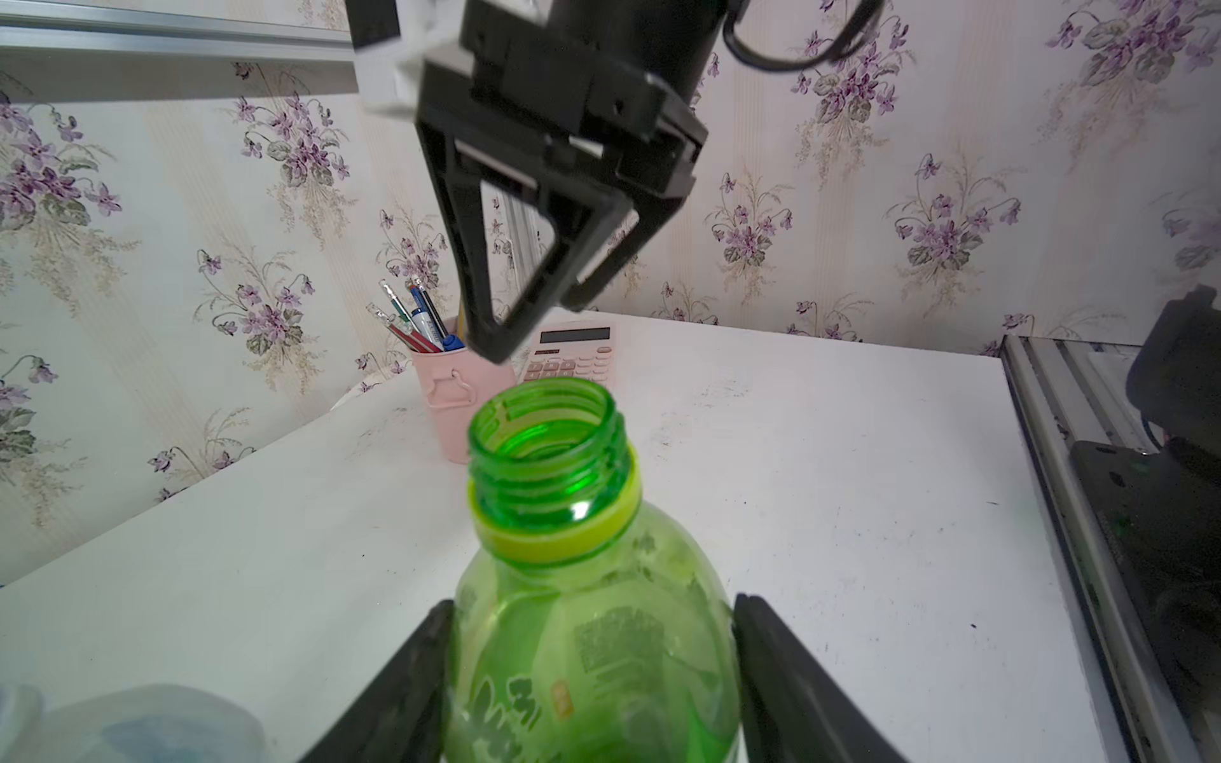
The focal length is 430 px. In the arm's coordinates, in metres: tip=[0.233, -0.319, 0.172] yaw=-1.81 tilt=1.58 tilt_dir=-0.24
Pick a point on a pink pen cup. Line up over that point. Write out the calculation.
Pink pen cup: at (456, 396)
Where the gripper would land: (603, 618)
Error right in the picture: about -0.142 m
Error up in the picture: about 0.281 m
Picture right, in the arm's axes = (cos(yaw), sin(yaw)) = (cos(-1.81), sin(-1.81)) = (-0.237, -0.972)
Picture up, in the arm's axes = (-sin(yaw), cos(yaw)) = (0.972, -0.237)
Move = error right * picture right + error up * picture up = -0.142 * (-0.237, -0.972) + 0.281 * (0.972, -0.237) = (0.307, 0.071) m
Goal = tip + move = (0.233, -0.319) + (0.307, 0.071) = (0.540, -0.248) m
Length of the move = sqrt(0.307^2 + 0.071^2) = 0.315 m
Lined up already (within 0.02 m)? 0.315 >= 0.02, so no
